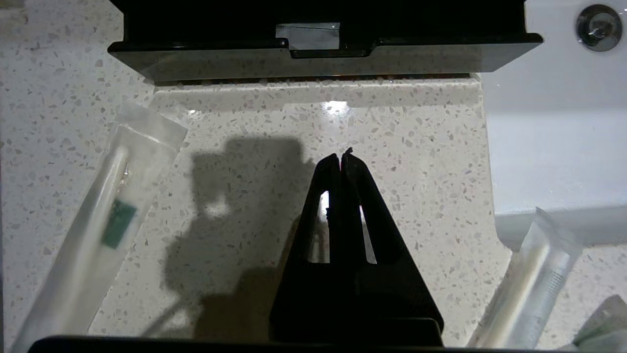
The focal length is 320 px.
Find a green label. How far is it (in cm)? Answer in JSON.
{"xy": [119, 225], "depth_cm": 19.7}
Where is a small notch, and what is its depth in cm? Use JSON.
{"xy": [308, 36], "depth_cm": 19.3}
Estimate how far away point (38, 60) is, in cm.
20.1
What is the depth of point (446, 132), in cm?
21.1
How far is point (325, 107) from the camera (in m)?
0.208
